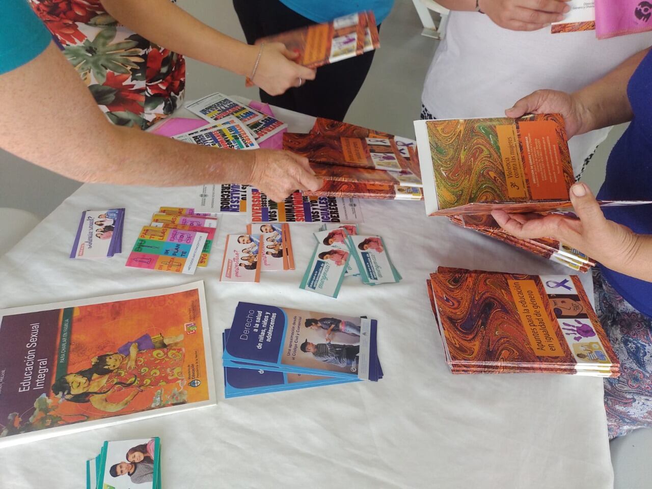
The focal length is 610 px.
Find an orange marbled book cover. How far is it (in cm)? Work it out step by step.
Position in the image: (519, 323)
Edge pixels: (433, 302), (610, 344)
Span in pixels = √((610 - 433)² + (344 - 302)²) = 182 px
Real span ≈ 21.5 cm
Depth = focal length · real span / span in pixels = 610 · 21.5 / 182 = 72.1 cm
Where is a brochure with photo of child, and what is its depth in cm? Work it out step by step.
Position in the image: (303, 342)
Edge pixels: (230, 332), (376, 352)
Span in pixels = √((376 - 230)² + (352 - 332)²) = 147 px
Real span ≈ 17.2 cm
Depth = focal length · real span / span in pixels = 610 · 17.2 / 147 = 71.4 cm
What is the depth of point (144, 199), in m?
0.837
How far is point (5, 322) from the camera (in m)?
0.687
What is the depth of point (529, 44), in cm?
87.1
